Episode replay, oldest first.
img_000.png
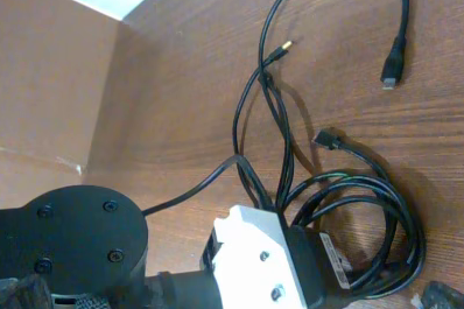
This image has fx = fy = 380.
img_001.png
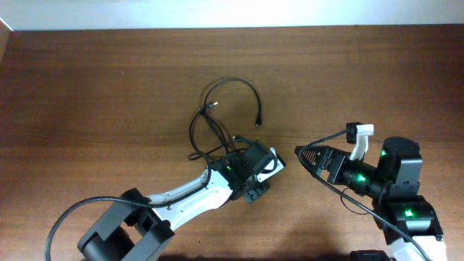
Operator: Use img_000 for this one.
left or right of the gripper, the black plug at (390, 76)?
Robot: right
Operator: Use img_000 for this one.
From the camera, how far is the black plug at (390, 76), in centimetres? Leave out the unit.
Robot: 31
